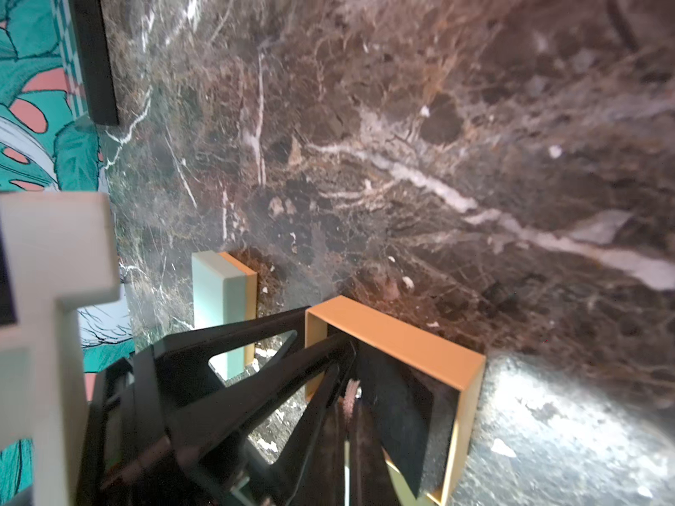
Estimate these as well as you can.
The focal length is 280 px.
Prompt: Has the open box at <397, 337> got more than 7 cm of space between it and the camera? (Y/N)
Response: Y

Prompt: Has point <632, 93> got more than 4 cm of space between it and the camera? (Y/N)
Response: Y

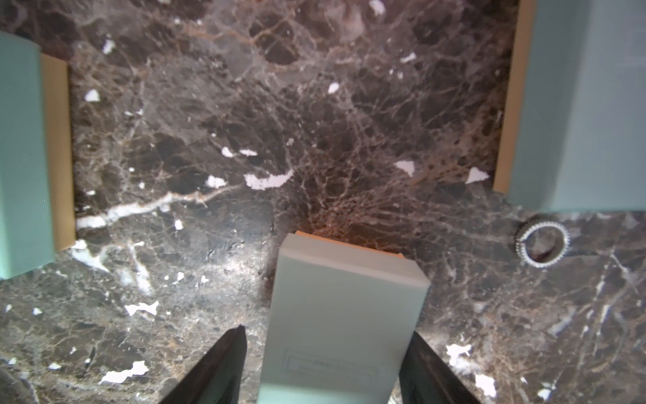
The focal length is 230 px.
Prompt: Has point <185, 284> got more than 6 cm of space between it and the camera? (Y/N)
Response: Y

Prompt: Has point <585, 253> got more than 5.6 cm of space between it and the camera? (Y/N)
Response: Y

